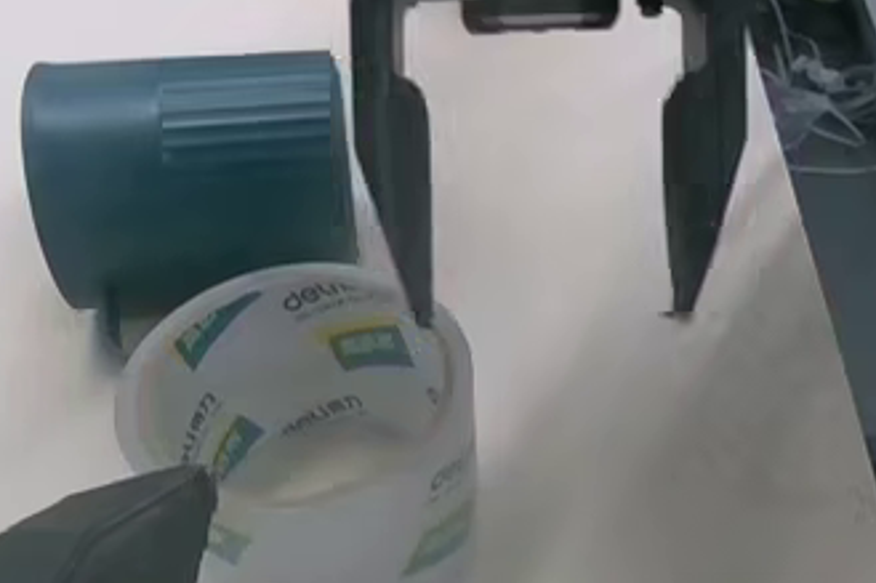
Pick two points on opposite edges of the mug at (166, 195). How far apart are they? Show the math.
Physical size ≈ 9.1 cm
Edges: (33, 209), (346, 178)
Apparent size = √((346 − 33)² + (209 − 178)²) = 315 px
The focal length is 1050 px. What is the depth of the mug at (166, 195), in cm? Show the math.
Distance from the camera = focal length × physical size / apparent size = 1050 × 9.1 / 315 = 30.3 cm
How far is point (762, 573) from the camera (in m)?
0.292
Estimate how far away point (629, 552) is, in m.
0.295
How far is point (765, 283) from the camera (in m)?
0.360
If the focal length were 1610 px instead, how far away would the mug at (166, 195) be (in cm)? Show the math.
Distance from the camera = focal length × physical size / apparent size = 1610 × 9.1 / 315 = 46.5 cm
